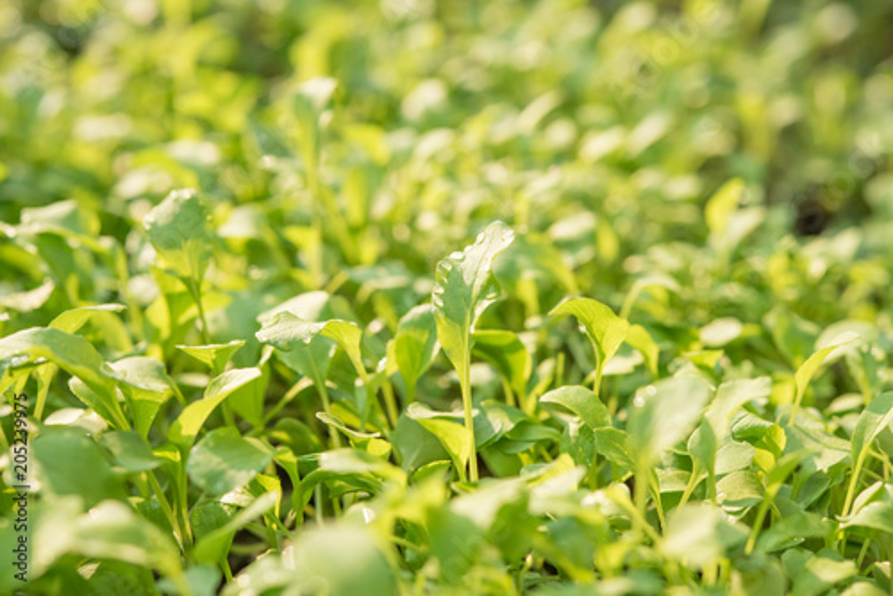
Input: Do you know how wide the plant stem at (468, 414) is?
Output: approximately 0.1 in
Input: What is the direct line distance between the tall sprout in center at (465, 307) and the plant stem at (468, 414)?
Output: approximately 1.2 in
